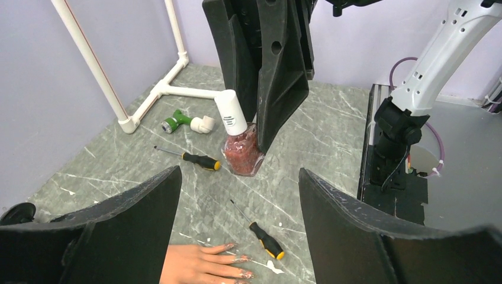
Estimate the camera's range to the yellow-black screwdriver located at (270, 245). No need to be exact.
I'd say 45 cm.

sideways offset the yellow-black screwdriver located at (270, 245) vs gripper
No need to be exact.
Looks like 4 cm right.

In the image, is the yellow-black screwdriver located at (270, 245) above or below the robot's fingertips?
The yellow-black screwdriver located at (270, 245) appears below the robot's fingertips in the image.

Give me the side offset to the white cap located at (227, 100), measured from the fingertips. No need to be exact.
My estimate is 1 cm left.

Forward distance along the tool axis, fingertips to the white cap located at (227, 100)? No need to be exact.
Estimated 5 cm.

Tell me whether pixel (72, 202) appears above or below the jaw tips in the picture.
Pixel (72, 202) appears below the jaw tips in the picture.

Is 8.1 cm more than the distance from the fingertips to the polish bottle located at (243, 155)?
Yes.

